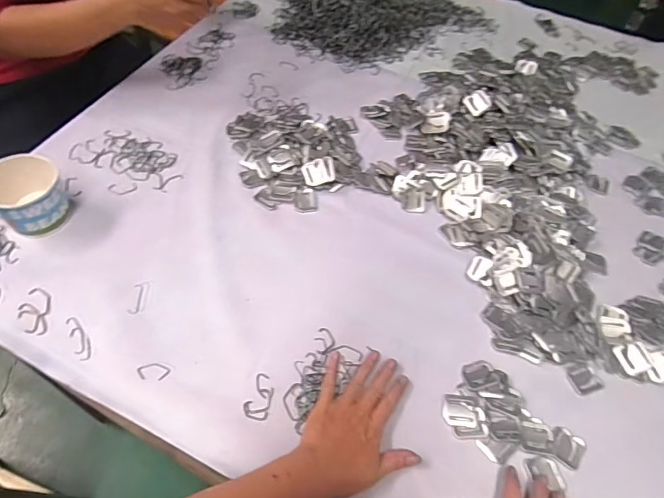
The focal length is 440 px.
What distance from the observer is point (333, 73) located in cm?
85.7

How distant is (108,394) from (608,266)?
70.5 cm

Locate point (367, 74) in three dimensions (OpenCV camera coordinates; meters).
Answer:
(0.068, -0.343, 0.868)

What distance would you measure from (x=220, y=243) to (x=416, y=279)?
0.28 metres

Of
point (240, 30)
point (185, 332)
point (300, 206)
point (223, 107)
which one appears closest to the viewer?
point (185, 332)

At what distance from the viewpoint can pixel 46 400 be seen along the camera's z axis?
1.17 metres

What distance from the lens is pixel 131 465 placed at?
112.6cm

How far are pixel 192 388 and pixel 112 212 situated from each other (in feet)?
0.97

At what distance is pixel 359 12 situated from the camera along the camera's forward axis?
2.884 feet

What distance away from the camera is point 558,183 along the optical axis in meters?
0.72

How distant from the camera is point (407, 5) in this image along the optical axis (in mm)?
1004

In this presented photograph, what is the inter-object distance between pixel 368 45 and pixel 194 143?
0.43 m

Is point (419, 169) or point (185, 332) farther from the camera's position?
point (419, 169)

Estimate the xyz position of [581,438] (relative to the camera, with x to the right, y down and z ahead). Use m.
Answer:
(0.287, 0.219, 0.519)

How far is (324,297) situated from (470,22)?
2.618ft

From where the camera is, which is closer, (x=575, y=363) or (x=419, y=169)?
(x=575, y=363)

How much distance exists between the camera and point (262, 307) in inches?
22.42

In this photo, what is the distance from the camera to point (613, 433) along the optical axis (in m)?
0.52

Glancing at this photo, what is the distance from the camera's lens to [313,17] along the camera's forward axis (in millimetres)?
903

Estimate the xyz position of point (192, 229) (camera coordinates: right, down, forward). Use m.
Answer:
(-0.201, -0.027, 0.619)

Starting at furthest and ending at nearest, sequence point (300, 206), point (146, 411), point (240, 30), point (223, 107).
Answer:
point (240, 30) → point (223, 107) → point (300, 206) → point (146, 411)

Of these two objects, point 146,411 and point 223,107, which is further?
point 223,107

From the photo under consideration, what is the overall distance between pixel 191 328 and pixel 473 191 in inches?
17.98
